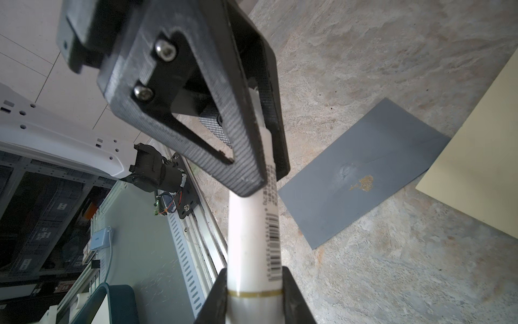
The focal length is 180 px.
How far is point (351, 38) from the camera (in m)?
0.344
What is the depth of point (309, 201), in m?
0.301
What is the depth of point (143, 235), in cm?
55.3
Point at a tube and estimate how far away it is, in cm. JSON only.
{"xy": [252, 238], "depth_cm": 7.6}
